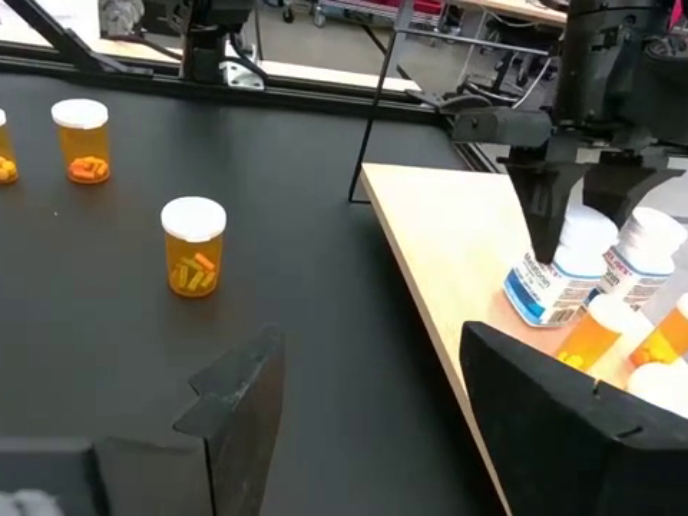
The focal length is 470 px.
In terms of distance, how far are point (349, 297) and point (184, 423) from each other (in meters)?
0.34

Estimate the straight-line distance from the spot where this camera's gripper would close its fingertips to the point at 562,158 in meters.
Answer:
0.23

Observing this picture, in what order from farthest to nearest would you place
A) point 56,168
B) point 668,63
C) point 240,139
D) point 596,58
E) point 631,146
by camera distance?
point 240,139 > point 56,168 > point 631,146 > point 596,58 > point 668,63

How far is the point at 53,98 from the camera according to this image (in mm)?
536

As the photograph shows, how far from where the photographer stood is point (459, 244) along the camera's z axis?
41.0 cm

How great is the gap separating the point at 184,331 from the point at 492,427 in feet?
0.93

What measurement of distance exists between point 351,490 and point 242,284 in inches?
7.10

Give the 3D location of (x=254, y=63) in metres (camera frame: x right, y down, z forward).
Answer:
(-0.127, -0.274, 0.652)

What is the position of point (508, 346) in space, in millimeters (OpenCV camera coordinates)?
(32, 17, 90)

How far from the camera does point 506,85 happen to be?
3.38m

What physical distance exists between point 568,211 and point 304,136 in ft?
1.20

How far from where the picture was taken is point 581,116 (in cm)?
28.6

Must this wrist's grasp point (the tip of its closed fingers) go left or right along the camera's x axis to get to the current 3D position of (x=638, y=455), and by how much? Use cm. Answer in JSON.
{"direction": "right", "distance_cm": 2.8}

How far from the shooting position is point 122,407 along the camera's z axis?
0.916ft

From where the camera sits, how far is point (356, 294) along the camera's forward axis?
40.1 centimetres

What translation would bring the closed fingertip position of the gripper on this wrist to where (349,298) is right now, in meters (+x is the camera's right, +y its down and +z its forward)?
(-0.003, 0.016, 0.287)

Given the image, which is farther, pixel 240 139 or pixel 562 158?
pixel 240 139

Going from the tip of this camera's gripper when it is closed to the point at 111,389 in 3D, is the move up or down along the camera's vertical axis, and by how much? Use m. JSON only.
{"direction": "down", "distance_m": 0.064}

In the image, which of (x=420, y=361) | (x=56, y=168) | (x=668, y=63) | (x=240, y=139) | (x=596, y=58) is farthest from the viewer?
(x=240, y=139)

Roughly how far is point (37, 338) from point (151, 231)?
0.435 feet

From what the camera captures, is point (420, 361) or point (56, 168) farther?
point (56, 168)

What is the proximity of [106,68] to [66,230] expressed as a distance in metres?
0.30

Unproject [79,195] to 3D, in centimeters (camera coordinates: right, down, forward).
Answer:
(-24.3, -5.7, 41.7)

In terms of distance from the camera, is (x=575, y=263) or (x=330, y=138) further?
(x=330, y=138)

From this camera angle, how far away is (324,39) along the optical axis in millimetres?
3544

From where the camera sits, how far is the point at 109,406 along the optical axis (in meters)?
0.28

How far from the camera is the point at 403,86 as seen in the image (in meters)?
0.78
